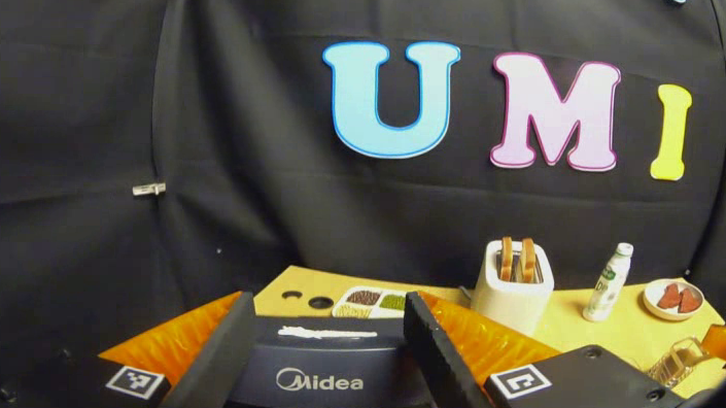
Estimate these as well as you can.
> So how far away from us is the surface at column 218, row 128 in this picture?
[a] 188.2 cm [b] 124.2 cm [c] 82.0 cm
[c]
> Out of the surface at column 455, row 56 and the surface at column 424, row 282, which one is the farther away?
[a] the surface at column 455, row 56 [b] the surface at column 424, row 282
[b]
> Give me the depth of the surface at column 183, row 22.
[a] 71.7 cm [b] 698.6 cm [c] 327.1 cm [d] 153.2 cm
[a]
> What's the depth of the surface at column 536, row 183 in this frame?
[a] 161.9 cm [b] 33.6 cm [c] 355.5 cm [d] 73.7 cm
[d]
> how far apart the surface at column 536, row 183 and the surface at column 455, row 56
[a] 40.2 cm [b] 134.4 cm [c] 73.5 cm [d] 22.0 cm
[a]
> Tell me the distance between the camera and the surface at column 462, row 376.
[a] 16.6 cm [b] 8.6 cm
[b]
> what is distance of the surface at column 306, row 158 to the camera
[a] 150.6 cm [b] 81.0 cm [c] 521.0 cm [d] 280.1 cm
[b]
